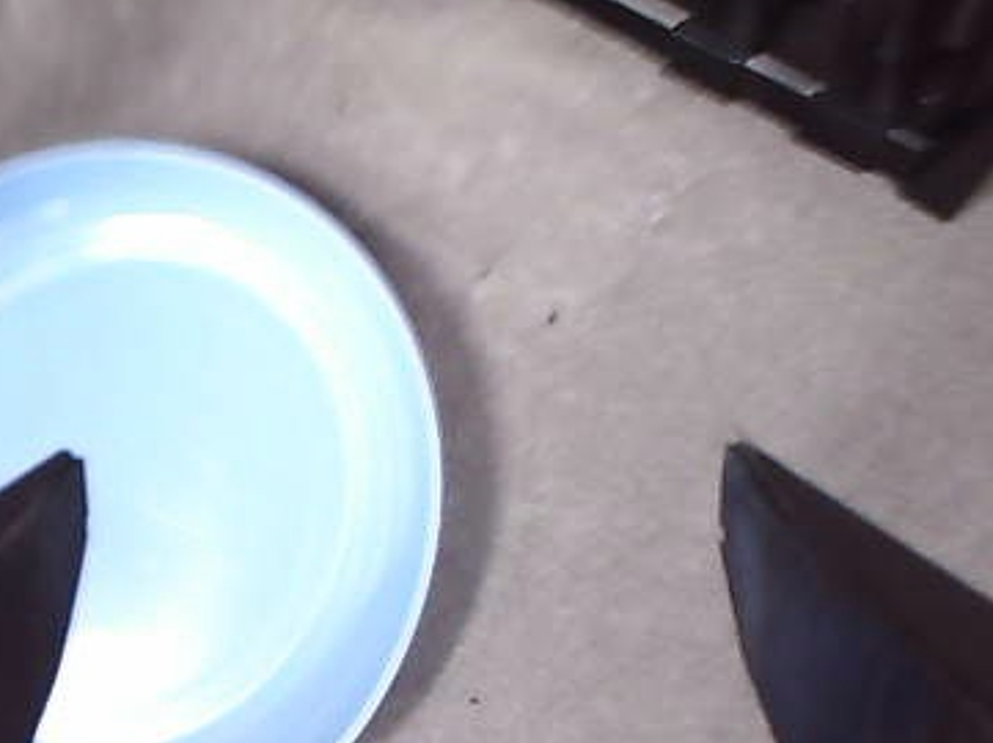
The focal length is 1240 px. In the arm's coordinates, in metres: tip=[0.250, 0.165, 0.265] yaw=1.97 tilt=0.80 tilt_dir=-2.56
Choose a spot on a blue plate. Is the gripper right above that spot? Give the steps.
Blue plate: pixel (141, 306)
Going straight down, the gripper lands at: (552, 649)
Offset right in the picture ≈ -0.119 m
Offset up in the picture ≈ 0.095 m
Picture right, in the arm's axes = (cos(yaw), sin(yaw)) = (cos(1.97), sin(1.97)) = (-0.389, 0.921)
Picture up, in the arm's axes = (-sin(yaw), cos(yaw)) = (-0.921, -0.389)
Move = offset right × picture right + offset up × picture up = -0.119 × (-0.389, 0.921) + 0.095 × (-0.921, -0.389) = (-0.041, -0.147) m
Goal = tip + move = (0.250, 0.165) + (-0.041, -0.147) = (0.209, 0.018) m
Length of the move = √((-0.041)² + (-0.147)²) = 0.153 m
Lined up (within 0.02 m)? 0.153 ≥ 0.02, so no
